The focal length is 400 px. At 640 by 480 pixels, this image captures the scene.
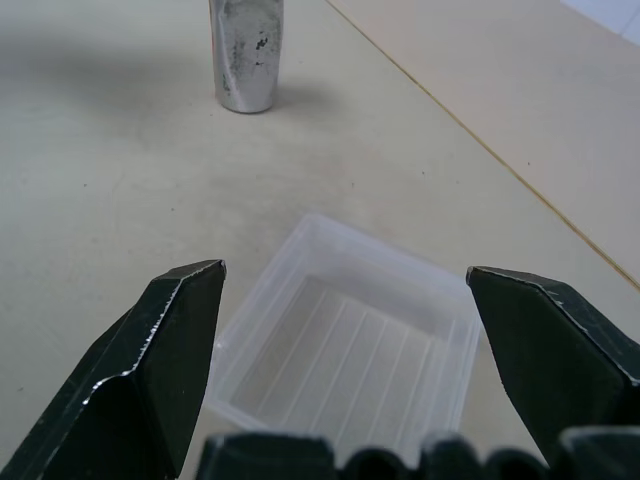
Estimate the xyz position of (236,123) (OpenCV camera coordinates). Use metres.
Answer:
(-0.063, -0.092, 0.318)

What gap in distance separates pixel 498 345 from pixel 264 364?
0.136 meters

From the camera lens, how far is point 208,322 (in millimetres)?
89

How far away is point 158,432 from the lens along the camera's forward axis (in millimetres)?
63

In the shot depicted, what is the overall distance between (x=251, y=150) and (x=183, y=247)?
101 millimetres

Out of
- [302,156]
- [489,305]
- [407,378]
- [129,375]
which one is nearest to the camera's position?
[129,375]

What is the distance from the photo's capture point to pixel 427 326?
22.8 centimetres

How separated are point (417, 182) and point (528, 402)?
0.240 metres

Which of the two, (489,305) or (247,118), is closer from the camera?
(489,305)

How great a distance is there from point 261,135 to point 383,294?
161 mm

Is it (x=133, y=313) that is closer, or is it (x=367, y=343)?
(x=133, y=313)

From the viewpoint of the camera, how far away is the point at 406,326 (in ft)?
0.741

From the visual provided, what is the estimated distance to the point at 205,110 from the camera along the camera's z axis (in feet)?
1.065

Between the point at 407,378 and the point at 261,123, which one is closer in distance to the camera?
the point at 407,378

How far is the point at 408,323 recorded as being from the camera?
22.7 centimetres

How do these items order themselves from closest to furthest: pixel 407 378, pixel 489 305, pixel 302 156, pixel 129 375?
pixel 129 375
pixel 489 305
pixel 407 378
pixel 302 156

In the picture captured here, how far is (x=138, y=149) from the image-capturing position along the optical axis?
28.3 centimetres

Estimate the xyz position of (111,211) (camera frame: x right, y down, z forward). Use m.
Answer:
(-0.127, -0.016, 0.245)

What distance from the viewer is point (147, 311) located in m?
0.068

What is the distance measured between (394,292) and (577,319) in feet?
0.568

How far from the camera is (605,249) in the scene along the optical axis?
11.30 inches

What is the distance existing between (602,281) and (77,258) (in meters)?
0.331

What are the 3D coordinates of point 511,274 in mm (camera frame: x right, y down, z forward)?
(43, 8, 88)
